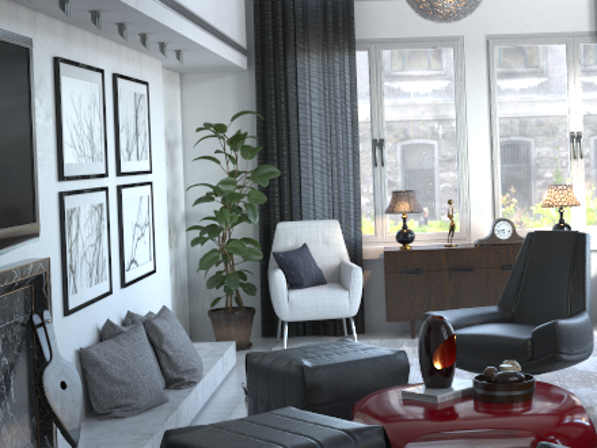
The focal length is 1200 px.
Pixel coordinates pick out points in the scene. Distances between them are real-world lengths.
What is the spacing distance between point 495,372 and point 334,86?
13.5 feet

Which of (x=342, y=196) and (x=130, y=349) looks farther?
(x=342, y=196)

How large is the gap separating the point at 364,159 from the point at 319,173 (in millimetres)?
359

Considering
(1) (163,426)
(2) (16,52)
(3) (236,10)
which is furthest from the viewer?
(3) (236,10)

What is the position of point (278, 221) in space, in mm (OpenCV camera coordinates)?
(-132, -17, 8499)

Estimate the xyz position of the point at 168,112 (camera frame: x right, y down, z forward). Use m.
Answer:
(-0.86, -0.76, 8.24)

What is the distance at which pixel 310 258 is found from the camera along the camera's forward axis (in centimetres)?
813

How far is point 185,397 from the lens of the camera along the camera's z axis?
5.85 m

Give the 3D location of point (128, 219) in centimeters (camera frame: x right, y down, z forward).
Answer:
(-87, -3, 639)

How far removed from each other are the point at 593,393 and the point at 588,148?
2.86 m

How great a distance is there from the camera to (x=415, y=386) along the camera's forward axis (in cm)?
498

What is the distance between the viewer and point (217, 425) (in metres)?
4.14

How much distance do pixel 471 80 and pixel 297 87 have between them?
1.24 m

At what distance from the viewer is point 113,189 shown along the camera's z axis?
6.16 metres

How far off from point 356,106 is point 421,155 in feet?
1.95

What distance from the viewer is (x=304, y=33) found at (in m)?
8.46

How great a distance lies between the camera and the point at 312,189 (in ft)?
27.9

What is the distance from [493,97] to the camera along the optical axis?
847cm

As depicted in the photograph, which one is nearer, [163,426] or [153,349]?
[163,426]

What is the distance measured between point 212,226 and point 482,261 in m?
1.82

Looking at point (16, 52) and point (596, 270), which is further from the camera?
point (596, 270)

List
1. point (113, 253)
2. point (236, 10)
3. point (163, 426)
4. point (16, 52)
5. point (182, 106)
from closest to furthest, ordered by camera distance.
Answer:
point (16, 52) → point (163, 426) → point (113, 253) → point (236, 10) → point (182, 106)

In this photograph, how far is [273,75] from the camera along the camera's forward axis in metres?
8.46
